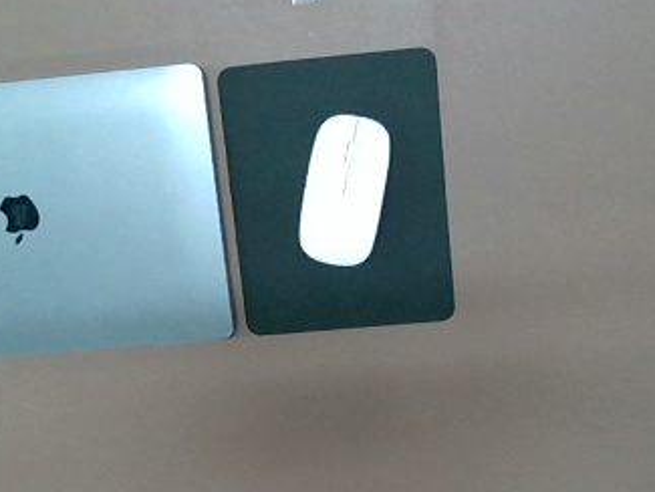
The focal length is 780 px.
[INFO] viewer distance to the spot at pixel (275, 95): 58 cm
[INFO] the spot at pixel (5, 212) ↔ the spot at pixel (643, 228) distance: 49 cm
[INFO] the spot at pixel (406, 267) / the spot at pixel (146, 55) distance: 25 cm
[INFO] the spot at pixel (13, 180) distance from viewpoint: 60 cm
